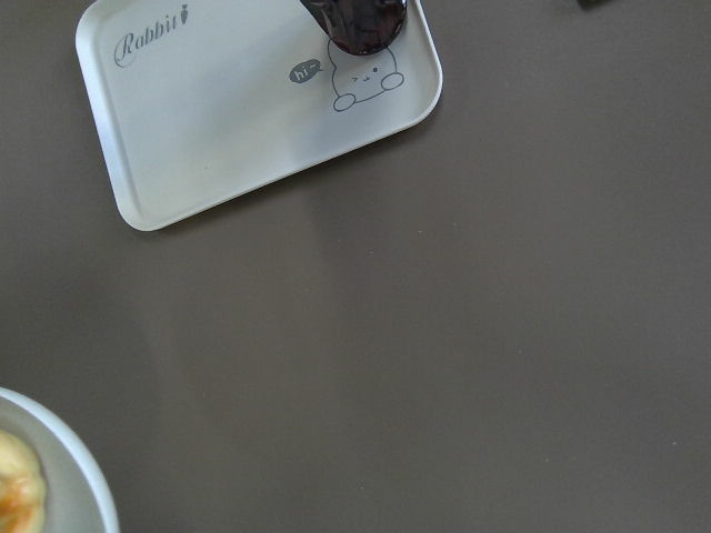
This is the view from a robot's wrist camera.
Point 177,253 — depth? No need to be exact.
46 cm

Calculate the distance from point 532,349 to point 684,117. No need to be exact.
18 cm

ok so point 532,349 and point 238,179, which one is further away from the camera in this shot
Point 238,179

